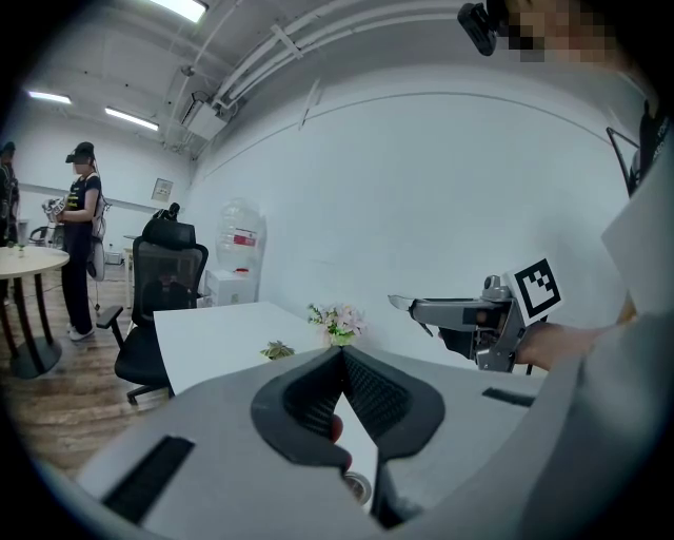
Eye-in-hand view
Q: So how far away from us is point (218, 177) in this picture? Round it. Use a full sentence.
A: The distance from the camera to point (218, 177) is 1.81 metres.
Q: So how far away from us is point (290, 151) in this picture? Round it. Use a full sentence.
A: The distance from the camera to point (290, 151) is 1.04 metres.
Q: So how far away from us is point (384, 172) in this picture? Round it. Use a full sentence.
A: The distance from the camera to point (384, 172) is 0.69 metres.
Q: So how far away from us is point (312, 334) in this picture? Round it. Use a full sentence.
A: The distance from the camera to point (312, 334) is 0.65 metres.
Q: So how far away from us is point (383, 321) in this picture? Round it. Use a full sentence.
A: The distance from the camera to point (383, 321) is 0.65 metres.
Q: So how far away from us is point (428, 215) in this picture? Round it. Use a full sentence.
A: The distance from the camera to point (428, 215) is 0.59 metres.
